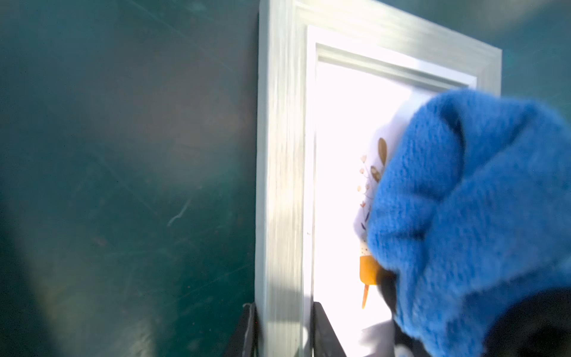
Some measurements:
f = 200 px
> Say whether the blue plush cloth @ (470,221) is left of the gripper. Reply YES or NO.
NO
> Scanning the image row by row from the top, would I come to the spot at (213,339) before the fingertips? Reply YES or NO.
NO
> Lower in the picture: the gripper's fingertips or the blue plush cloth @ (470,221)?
the gripper's fingertips
